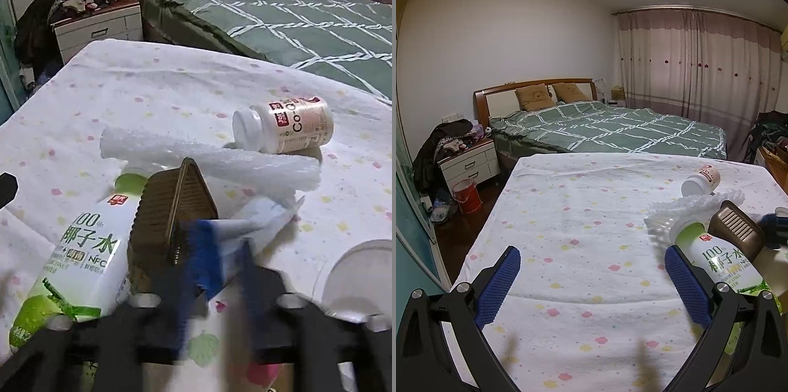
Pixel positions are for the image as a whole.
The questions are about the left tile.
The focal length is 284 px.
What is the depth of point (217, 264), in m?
0.119
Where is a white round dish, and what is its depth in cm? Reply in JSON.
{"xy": [385, 291], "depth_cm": 14.2}
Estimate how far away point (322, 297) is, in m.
0.123
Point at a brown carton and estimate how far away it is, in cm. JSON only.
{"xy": [173, 208], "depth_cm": 14.0}
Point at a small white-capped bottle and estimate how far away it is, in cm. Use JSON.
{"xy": [284, 127], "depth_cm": 22.7}
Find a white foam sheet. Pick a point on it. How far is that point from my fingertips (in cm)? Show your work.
Where the fingertips would meet: at (218, 256), depth ≈ 12.9 cm
White foam sheet: at (219, 157), depth ≈ 17.1 cm
Ahead = object depth − fingertip depth = 17.1 − 12.9 = 4.2 cm
Right of the fingertips ≈ 0.1 cm
Down from the fingertips ≈ -4.9 cm
Straight-line distance = √(ahead² + right² + down²) = √(4.2² + 0.1² + (-4.9)²) = 6.5 cm
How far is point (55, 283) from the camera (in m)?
0.118
